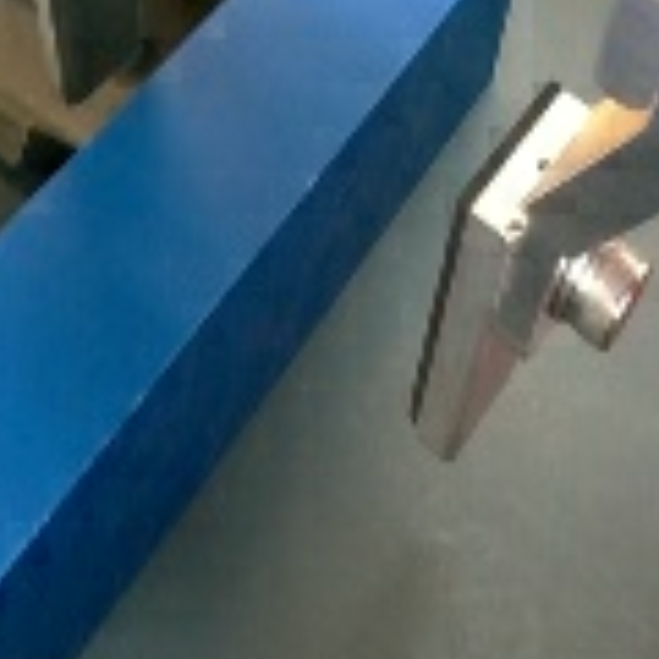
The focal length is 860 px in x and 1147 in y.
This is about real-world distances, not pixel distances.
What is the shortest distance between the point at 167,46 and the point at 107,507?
11.0 cm

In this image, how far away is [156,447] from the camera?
13.9 cm

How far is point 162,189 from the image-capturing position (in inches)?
5.88

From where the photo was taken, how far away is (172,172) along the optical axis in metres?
0.15

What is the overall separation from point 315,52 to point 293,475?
0.06 m

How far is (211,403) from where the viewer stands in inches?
5.98

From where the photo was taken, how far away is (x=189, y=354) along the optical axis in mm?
136

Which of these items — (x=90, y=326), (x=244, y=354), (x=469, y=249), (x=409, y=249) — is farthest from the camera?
(x=409, y=249)

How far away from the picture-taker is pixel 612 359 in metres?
0.19

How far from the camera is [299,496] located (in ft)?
0.54

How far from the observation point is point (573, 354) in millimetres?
187

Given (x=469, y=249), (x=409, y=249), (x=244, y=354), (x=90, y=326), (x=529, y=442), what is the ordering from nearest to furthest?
(x=469, y=249)
(x=90, y=326)
(x=244, y=354)
(x=529, y=442)
(x=409, y=249)

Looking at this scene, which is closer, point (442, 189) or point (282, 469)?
point (282, 469)

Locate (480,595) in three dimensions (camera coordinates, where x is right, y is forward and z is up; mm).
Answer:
(27, 159, -36)

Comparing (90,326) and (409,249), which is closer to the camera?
(90,326)

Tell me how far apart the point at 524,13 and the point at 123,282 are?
144mm

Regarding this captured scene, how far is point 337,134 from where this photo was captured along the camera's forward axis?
0.522ft

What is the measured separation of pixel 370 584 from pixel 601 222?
0.08 m

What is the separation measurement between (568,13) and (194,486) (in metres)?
0.15

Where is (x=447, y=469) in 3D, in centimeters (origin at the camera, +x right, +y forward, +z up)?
(2.2, 17.1, -2.1)

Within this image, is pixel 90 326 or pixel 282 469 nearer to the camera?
pixel 90 326

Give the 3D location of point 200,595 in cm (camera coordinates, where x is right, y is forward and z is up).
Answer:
(-2.4, 15.3, -3.6)

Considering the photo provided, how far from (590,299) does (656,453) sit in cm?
8.3
